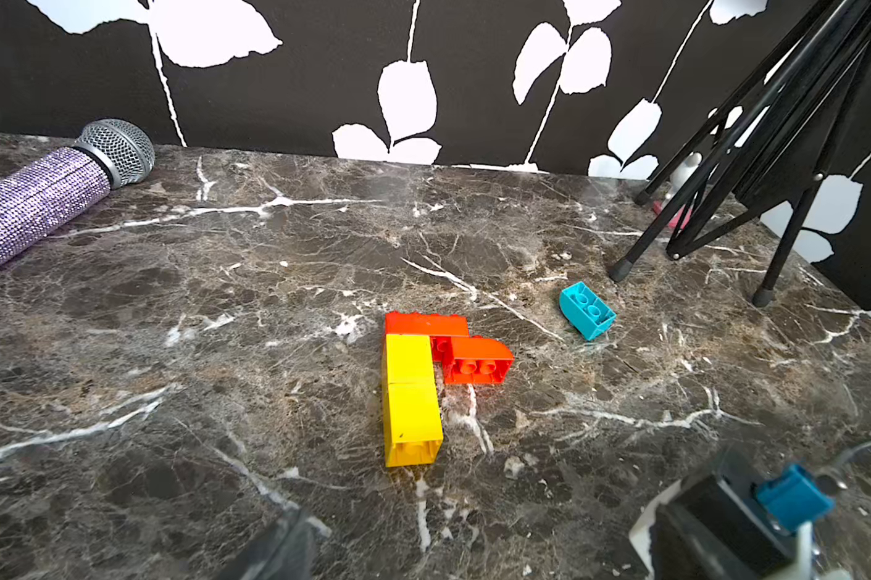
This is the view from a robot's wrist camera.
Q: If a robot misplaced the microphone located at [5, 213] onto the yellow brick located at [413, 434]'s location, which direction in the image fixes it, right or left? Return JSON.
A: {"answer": "left"}
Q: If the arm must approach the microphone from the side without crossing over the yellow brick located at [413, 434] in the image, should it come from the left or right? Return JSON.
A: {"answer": "left"}
